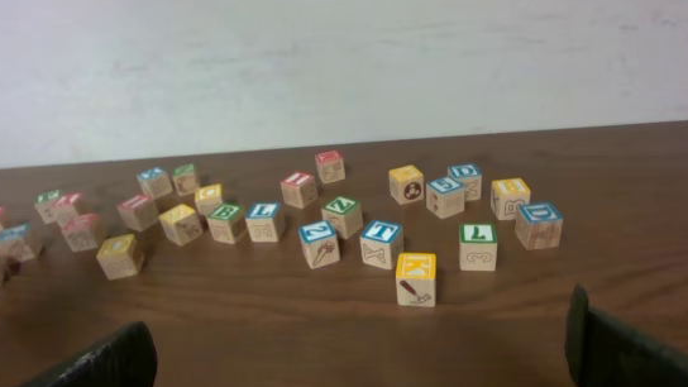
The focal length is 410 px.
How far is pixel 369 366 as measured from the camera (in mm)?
282

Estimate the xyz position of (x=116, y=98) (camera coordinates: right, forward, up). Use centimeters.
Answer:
(-34.7, 63.4, 14.6)

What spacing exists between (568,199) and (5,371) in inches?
20.82

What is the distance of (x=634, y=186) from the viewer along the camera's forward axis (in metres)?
0.429

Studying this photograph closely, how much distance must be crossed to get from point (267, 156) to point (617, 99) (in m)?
0.497

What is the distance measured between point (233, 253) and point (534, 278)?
0.927ft

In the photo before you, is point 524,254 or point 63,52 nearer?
point 524,254

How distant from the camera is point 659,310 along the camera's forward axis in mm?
288

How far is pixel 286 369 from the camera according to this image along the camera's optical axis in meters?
0.288

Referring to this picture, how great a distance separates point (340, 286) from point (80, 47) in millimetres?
537

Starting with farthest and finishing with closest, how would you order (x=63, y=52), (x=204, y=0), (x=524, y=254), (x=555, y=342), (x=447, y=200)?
(x=63, y=52) > (x=204, y=0) > (x=447, y=200) > (x=524, y=254) > (x=555, y=342)

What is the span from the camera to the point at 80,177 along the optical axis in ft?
2.119

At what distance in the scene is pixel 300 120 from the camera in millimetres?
620

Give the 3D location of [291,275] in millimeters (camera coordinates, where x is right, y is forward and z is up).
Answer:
(-48, 376, -75)

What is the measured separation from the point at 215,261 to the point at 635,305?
0.363m

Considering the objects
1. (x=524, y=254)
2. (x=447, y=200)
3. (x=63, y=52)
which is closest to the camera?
(x=524, y=254)

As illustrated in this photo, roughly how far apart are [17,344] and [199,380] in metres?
0.181

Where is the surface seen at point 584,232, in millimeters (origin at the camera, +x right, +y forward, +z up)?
(224, 375, -36)

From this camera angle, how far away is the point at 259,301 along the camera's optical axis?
1.154 feet

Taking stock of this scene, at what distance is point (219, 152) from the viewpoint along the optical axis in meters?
0.662

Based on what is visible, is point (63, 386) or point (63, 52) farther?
point (63, 52)

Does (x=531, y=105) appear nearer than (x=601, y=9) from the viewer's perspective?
No

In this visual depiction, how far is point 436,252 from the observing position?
1.241 ft
